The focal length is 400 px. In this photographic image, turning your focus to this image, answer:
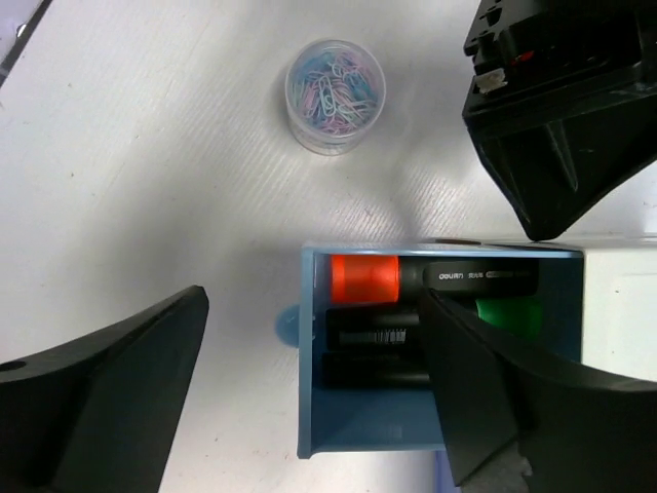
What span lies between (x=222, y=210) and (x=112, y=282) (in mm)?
92

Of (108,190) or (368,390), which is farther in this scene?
(108,190)

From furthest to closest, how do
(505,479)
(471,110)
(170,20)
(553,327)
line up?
(170,20)
(553,327)
(471,110)
(505,479)

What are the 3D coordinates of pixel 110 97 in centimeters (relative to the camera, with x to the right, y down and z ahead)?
(-15.0, -10.7, 27.3)

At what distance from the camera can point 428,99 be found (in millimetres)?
290

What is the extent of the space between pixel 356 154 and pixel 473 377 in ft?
0.714

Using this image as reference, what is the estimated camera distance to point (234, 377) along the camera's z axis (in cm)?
29.1

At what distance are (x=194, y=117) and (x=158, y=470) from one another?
233 mm

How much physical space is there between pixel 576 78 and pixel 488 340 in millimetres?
83

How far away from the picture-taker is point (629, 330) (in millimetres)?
139

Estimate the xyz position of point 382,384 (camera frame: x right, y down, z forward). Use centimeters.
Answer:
(2.6, 6.3, 19.3)

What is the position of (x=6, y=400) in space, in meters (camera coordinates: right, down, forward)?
(-0.047, 0.021, 0.058)

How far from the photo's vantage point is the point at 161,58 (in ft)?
0.901

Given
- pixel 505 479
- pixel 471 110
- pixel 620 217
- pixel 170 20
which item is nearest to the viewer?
pixel 505 479

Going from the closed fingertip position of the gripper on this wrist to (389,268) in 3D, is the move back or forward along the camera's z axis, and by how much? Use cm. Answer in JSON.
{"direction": "forward", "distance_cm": 4.3}

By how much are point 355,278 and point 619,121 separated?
11.7 centimetres

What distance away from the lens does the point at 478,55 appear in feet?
0.436

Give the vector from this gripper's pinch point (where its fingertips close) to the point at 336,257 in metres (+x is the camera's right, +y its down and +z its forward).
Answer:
(0.010, -0.014, 0.038)

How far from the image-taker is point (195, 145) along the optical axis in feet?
0.917

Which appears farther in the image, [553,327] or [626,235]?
[626,235]

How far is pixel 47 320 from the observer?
278 mm

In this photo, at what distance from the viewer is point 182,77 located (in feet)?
0.907

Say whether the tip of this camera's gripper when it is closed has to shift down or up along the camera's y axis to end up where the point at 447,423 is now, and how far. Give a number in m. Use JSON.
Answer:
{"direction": "down", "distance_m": 0.034}

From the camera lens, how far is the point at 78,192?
0.902 ft

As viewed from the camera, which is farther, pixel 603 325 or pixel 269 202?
pixel 269 202

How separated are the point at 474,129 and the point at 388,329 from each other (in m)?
0.100

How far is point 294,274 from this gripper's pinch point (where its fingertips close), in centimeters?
14.1
